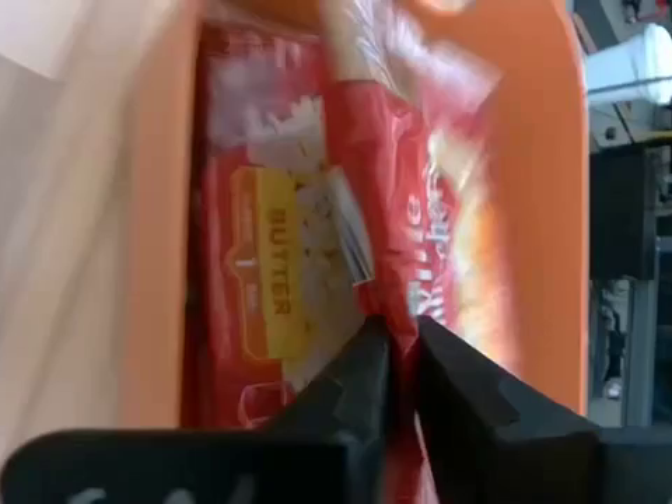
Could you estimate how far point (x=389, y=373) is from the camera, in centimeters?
9.1
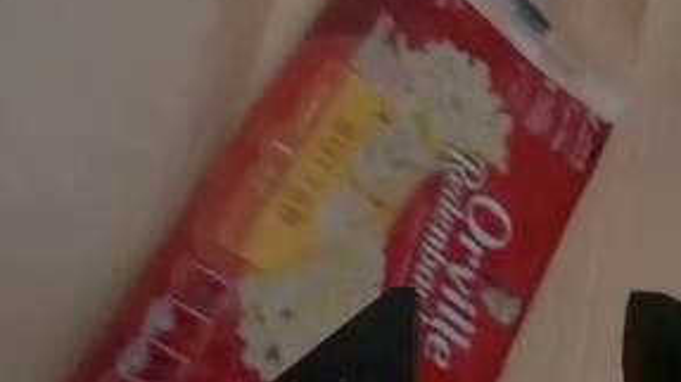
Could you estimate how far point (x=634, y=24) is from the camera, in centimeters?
28.9
